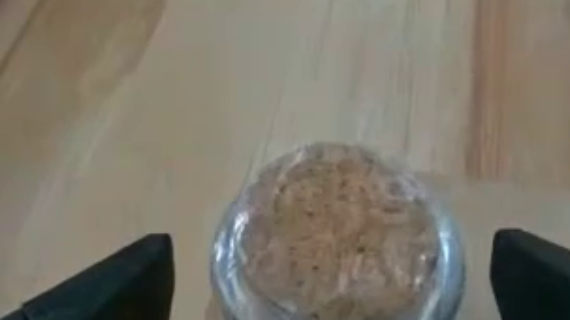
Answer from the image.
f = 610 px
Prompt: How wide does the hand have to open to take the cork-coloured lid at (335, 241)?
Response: ~29 mm

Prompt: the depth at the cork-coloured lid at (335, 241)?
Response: ~85 mm

